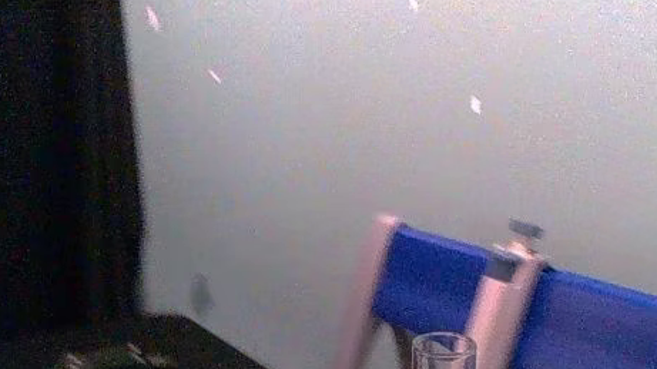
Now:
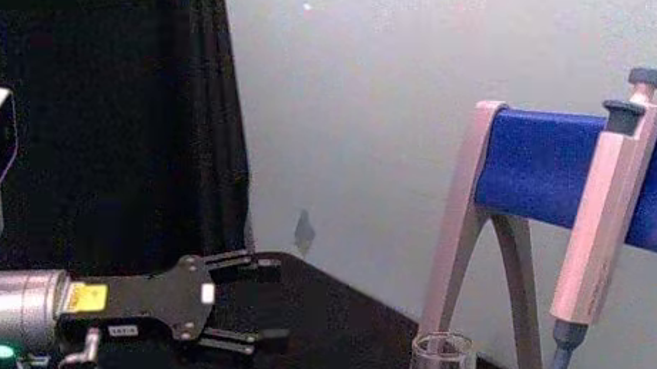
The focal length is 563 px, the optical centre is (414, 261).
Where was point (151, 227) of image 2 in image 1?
[31, 286]
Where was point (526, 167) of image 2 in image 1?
[421, 286]
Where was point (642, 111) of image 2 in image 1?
[520, 261]
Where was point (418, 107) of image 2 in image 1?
[322, 191]
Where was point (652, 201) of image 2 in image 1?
[531, 336]
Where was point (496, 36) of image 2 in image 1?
[398, 136]
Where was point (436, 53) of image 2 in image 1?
[341, 143]
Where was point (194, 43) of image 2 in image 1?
[89, 97]
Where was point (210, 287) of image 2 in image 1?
out of view
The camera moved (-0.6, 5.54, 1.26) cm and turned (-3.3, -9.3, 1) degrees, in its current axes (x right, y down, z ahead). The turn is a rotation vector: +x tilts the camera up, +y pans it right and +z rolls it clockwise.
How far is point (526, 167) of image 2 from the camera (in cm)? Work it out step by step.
Same point in image 1: (421, 286)
Lens distortion: small
Corrected for the turn = (421, 286) rotated by (3.3, 9.3, -1) degrees = (514, 253)
Shift in y = 253 - 167 = 86 px
Pixels from centre = 253 - 261 = -8 px
Depth = (focal length * move down - pixels from centre * move ahead) / shift = (563 * 5.54 - (-8) * 1.26) / 86 = (3119.02 - (-10.08)) / 86 = 3129.1 / 86 = 36.4 cm
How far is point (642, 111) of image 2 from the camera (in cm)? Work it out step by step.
Same point in image 1: (520, 261)
Lens distortion: small
Corrected for the turn = (520, 261) rotated by (3.3, 9.3, -1) degrees = (618, 225)
Shift in y = 225 - 111 = 114 px
Pixels from centre = 225 - 261 = -36 px
Depth = (focal length * move down - pixels from centre * move ahead) / shift = (563 * 5.54 - (-36) * 1.26) / 114 = (3119.02 - (-45.36)) / 114 = 3164.38 / 114 = 27.8 cm
